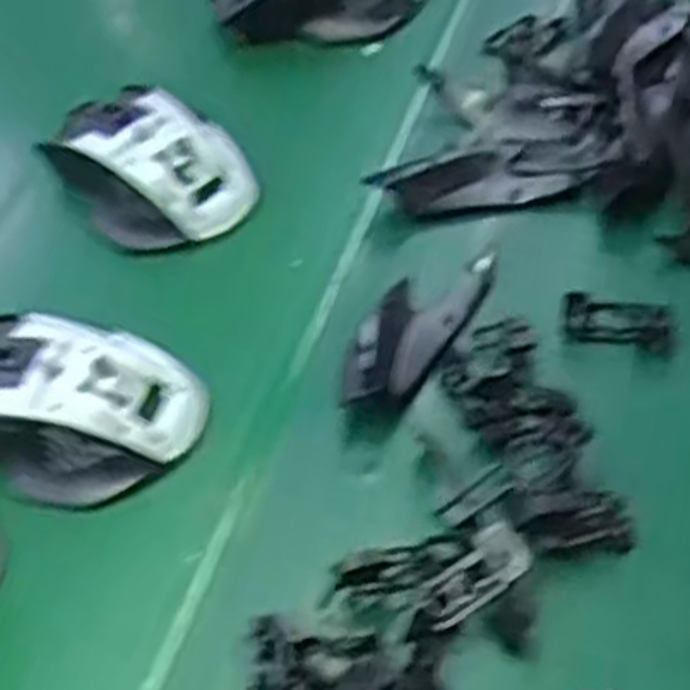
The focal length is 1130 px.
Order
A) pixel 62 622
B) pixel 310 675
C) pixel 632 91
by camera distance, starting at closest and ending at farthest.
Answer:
pixel 310 675 < pixel 62 622 < pixel 632 91

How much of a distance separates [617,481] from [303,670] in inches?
5.08

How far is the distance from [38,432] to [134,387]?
0.134 ft

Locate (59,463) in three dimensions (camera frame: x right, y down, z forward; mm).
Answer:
(-106, 44, 423)

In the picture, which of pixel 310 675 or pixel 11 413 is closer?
pixel 310 675

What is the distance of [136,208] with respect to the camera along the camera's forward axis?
0.504 meters

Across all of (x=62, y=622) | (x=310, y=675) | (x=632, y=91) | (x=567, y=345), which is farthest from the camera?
(x=632, y=91)

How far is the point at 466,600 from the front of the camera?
0.361 metres

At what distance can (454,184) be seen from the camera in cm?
49.9

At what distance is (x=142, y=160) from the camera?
50.3 centimetres

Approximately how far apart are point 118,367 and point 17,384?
39mm

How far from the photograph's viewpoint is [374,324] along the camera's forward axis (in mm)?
440

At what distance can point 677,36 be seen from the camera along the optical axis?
528 mm

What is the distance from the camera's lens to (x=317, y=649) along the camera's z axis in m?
0.353

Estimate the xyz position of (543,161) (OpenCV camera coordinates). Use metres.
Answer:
(0.087, -0.080, 0.496)

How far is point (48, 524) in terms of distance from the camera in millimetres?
422

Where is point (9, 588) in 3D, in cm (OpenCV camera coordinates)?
(-11.9, 8.7, 40.3)

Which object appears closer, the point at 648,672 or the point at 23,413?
the point at 648,672

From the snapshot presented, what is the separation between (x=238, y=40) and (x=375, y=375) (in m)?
0.265

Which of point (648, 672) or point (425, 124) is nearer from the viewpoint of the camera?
point (648, 672)

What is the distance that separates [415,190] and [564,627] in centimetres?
20.8

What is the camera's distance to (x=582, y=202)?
1.602ft

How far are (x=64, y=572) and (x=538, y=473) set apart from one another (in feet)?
0.567
